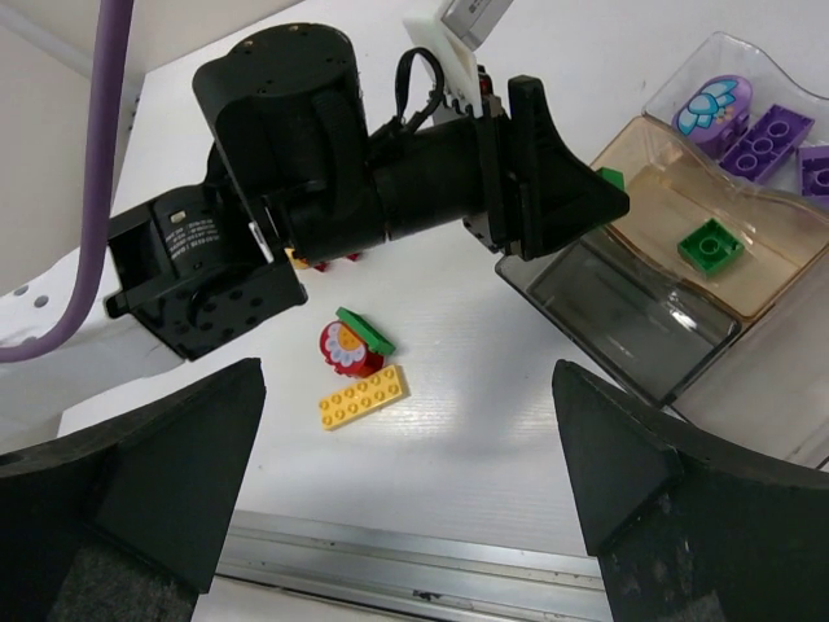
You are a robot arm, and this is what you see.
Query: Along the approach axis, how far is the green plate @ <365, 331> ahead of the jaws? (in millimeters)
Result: 214 mm in the pointing direction.
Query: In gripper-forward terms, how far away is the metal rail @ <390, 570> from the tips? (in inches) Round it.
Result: I'd say 1 in.
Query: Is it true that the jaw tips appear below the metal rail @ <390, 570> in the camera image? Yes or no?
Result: No.
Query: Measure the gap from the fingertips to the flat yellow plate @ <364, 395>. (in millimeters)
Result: approx 354 mm
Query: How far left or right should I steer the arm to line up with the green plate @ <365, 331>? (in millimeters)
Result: 53 mm to the left to line up with the green plate @ <365, 331>.
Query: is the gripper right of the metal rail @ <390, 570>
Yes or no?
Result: yes
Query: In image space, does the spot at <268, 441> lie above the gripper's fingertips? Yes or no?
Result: No.
